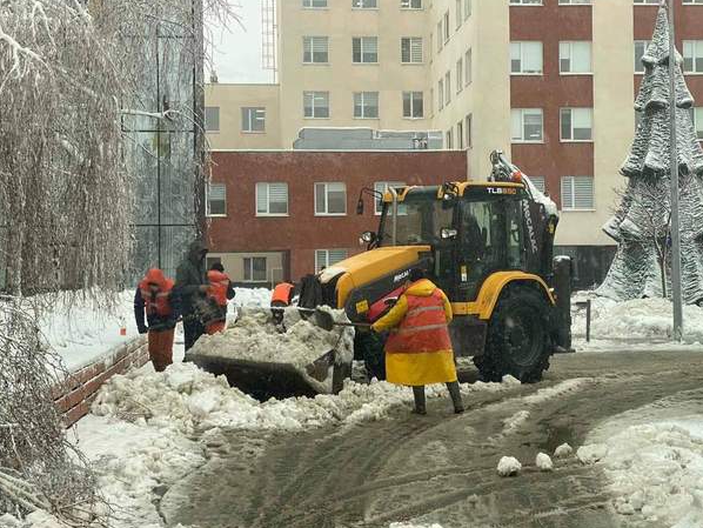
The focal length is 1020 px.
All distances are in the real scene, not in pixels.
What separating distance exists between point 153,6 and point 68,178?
96.6 inches

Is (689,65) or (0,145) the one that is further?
(689,65)

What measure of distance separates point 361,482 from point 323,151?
119 feet

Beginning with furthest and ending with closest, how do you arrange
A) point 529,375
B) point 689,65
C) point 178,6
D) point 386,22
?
1. point 386,22
2. point 689,65
3. point 529,375
4. point 178,6

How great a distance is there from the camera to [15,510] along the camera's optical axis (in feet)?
19.3

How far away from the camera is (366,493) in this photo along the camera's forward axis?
776cm

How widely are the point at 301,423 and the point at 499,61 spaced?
112 ft

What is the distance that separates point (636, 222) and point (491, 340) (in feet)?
68.2

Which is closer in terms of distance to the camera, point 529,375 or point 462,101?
point 529,375

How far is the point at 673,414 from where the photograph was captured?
36.7 ft

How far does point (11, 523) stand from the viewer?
225 inches

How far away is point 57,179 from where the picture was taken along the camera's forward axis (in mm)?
8649

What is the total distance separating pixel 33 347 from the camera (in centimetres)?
642

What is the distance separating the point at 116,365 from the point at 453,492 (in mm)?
5816

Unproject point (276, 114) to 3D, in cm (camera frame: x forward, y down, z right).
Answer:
(5933, -865, -432)

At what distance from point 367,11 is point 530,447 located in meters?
48.4

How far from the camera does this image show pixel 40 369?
6412 mm

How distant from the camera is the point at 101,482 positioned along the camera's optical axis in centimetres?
765

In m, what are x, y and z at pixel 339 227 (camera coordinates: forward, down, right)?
(44.02, -1.57, -0.53)

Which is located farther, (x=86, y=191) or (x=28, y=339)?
(x=86, y=191)

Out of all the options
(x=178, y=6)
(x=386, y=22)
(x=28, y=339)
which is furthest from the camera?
(x=386, y=22)

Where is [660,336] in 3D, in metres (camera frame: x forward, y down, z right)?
(25.55, 1.82, 7.70)

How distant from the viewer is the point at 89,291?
9564 mm
